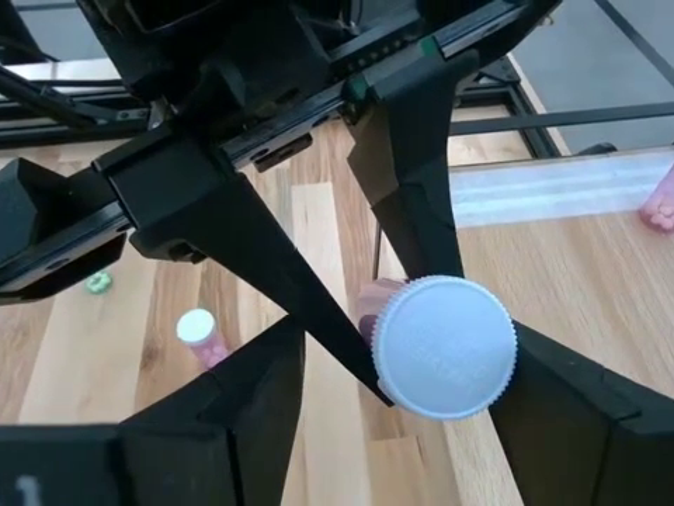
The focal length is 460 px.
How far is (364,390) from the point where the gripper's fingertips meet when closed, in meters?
0.260

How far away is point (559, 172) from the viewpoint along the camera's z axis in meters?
0.279

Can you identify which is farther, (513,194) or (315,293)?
(513,194)

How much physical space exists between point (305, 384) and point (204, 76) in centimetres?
29.3

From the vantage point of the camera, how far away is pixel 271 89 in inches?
4.12

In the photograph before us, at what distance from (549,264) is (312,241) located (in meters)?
0.245

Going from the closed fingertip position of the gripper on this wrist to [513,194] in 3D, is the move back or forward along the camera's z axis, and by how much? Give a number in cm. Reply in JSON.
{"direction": "forward", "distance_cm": 16.1}

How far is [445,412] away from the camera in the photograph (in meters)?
0.082

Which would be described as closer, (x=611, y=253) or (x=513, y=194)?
(x=611, y=253)

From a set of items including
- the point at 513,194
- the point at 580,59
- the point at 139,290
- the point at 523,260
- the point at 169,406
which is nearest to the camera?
the point at 169,406

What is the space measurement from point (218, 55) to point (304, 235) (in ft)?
1.138

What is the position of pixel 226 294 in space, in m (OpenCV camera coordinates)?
(-0.099, 0.037, 0.410)

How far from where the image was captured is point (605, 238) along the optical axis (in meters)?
0.249

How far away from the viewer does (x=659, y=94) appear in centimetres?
183.8

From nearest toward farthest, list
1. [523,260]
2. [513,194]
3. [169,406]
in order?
[169,406] → [523,260] → [513,194]

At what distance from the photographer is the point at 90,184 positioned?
116 millimetres

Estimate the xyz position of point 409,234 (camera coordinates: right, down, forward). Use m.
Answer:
(0.020, -0.005, 0.126)

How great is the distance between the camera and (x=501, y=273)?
0.238 m

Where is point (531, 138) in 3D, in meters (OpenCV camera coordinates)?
(0.223, -0.131, 0.512)

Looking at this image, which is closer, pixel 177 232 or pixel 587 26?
pixel 177 232

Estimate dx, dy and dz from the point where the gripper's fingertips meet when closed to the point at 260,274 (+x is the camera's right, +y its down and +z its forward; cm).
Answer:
(-3.2, -1.4, 0.2)

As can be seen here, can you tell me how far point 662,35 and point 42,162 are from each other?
9.005 ft

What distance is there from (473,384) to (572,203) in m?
0.222

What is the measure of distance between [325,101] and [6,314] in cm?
41.6

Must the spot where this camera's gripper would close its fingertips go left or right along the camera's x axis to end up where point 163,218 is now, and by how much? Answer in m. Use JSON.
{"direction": "left", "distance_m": 0.051}

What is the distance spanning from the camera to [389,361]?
0.266 feet

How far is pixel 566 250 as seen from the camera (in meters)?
0.245
